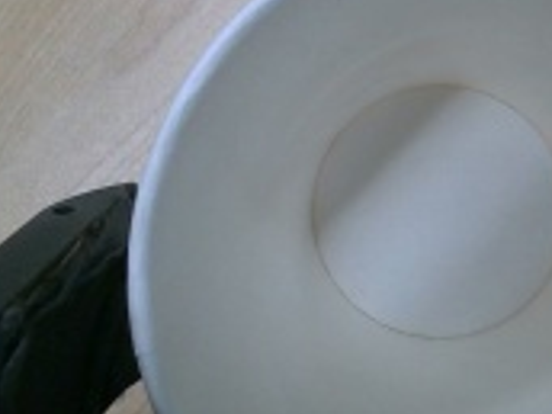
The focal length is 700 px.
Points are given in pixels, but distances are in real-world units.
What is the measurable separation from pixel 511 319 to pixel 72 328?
3.62 inches

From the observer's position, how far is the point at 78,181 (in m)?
0.160

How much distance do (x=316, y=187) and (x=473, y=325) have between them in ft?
0.146

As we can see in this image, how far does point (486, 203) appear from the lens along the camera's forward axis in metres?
0.143

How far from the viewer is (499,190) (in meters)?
0.142

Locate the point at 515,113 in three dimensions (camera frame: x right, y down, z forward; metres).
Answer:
(0.050, -0.020, 0.140)

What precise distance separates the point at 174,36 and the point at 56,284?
0.091 m

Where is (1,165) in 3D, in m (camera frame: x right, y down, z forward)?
(-0.059, -0.009, 0.162)

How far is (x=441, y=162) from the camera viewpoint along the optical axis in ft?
0.474

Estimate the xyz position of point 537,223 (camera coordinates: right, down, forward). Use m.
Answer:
(0.055, 0.003, 0.141)

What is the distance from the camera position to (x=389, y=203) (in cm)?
14.7

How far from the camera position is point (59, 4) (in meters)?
0.157

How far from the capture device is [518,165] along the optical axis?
141 millimetres

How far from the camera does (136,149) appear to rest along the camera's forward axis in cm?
15.7

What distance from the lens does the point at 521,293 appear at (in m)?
0.141
